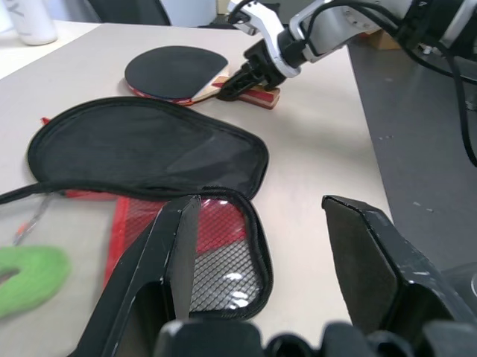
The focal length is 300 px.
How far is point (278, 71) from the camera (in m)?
0.37
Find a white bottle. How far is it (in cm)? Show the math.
Pixel: (30, 18)
Endpoints: (14, 26), (48, 12)
Size in pixels = √((48 - 14)² + (26 - 12)²) = 37 px
Physical size ≈ 8.0 cm
Depth = focal length × physical size / size in pixels = 300 × 8.0 / 37 = 64.9 cm
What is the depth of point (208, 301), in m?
0.21
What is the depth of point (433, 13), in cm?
25.8
